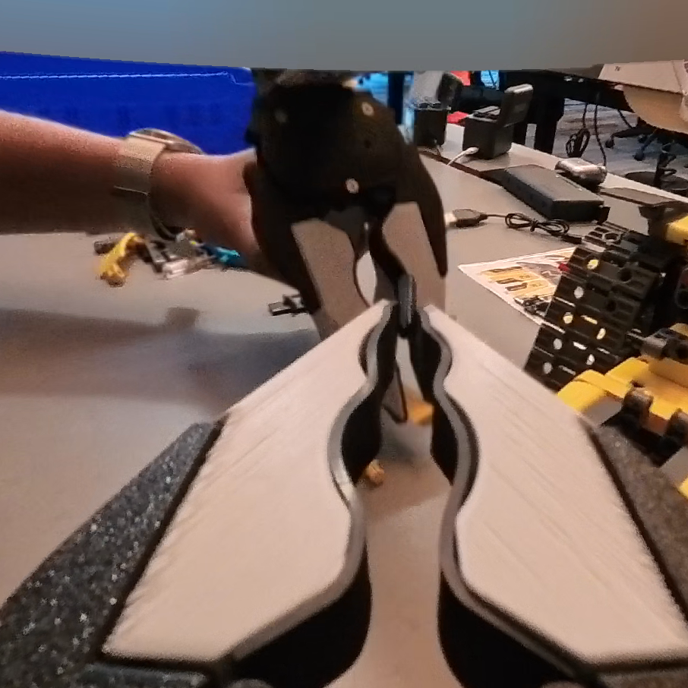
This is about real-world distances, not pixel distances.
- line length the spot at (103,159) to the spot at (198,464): 0.327 metres.
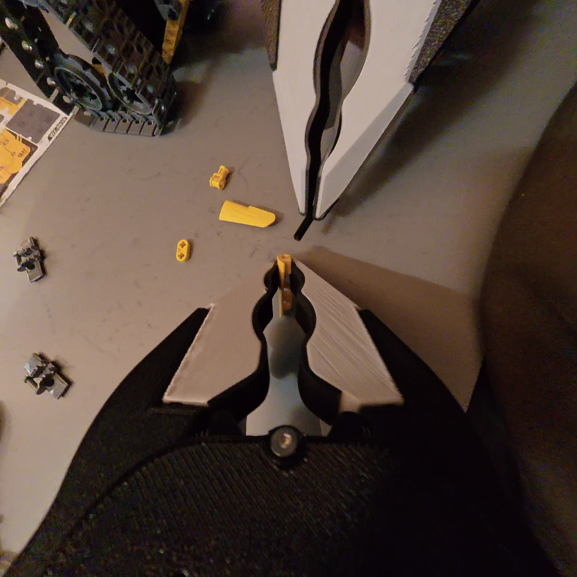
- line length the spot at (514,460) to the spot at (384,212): 0.140 metres.
